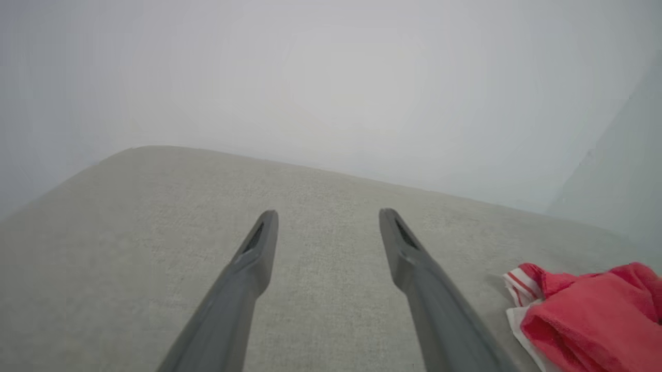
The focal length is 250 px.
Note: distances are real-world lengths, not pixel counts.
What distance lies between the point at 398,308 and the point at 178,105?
1.735ft

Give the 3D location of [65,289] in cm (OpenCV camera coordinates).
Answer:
(-20.6, 8.5, 18.6)

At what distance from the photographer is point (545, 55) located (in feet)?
1.52

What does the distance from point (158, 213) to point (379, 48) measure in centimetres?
43.3

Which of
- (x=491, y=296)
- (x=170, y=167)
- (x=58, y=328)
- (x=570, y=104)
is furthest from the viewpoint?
(x=570, y=104)

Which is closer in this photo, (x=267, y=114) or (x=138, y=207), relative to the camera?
(x=138, y=207)

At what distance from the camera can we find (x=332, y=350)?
0.590 ft

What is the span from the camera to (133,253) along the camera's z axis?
0.22 meters

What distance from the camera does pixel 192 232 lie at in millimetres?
249

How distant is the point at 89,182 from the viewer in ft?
0.99

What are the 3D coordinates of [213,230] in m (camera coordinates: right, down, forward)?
(-0.117, 0.051, 0.254)

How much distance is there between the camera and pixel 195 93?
1.609ft

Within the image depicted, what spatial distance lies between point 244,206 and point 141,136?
40.8 cm

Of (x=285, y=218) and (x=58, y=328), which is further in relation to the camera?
(x=285, y=218)

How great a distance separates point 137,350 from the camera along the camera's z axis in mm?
161

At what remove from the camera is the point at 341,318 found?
0.650 feet

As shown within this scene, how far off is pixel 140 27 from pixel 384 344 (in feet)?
1.95

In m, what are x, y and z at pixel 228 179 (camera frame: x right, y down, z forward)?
(-0.134, -0.001, 0.332)

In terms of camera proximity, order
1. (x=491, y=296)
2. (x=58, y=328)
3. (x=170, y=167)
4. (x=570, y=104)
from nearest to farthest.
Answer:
(x=58, y=328)
(x=491, y=296)
(x=170, y=167)
(x=570, y=104)

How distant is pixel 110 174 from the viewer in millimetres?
319

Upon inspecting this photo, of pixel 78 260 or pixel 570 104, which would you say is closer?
pixel 78 260

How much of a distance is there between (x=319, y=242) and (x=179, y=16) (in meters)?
0.46

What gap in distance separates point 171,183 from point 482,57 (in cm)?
56.2
